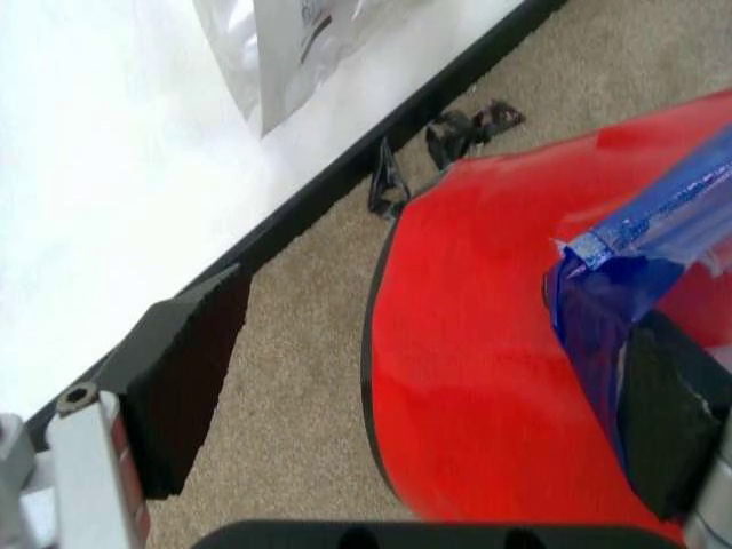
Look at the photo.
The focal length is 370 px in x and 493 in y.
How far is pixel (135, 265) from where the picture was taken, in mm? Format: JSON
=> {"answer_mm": 349}
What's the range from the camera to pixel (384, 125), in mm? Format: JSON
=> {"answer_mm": 450}
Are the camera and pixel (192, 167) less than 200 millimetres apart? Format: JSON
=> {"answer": false}
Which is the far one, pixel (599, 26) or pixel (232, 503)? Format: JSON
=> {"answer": "pixel (599, 26)"}
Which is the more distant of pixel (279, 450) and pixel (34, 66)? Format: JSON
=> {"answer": "pixel (279, 450)"}
